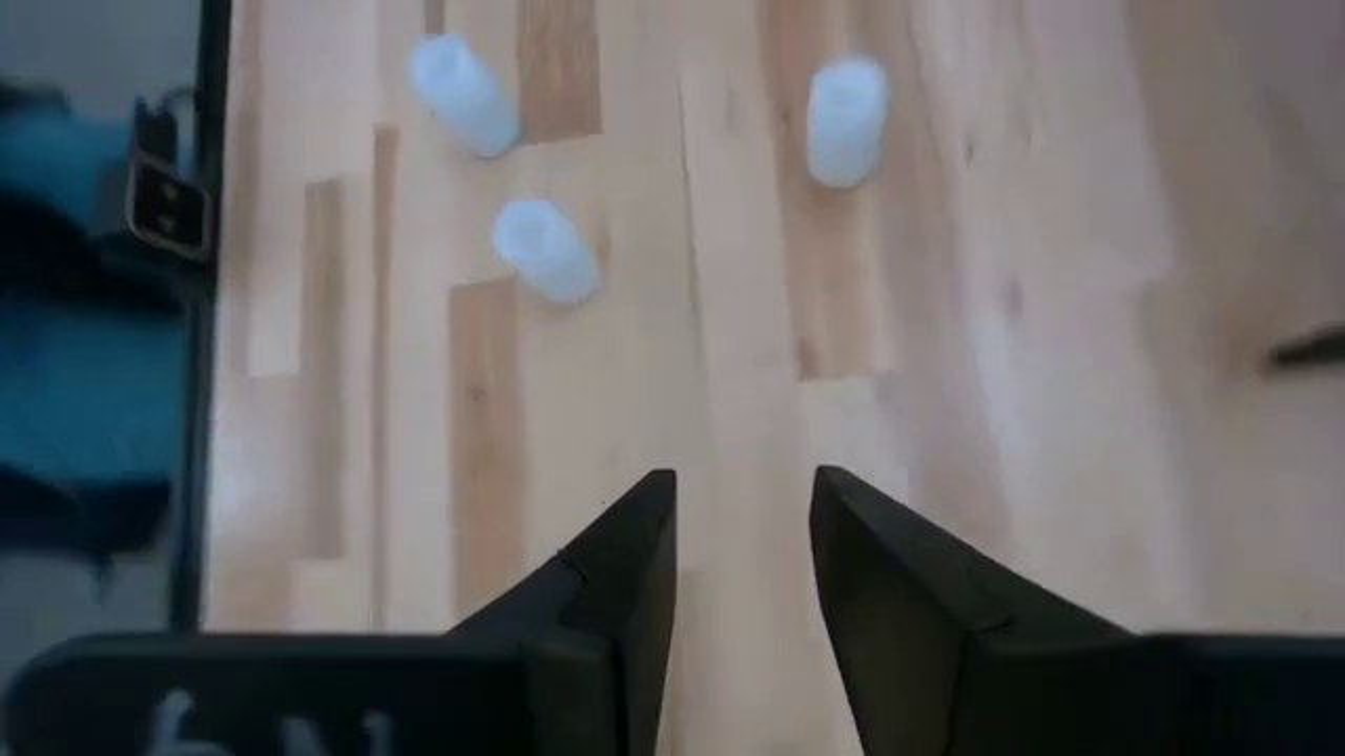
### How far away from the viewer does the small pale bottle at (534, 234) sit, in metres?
0.303 metres.

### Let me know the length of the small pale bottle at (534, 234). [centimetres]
6.0 centimetres.

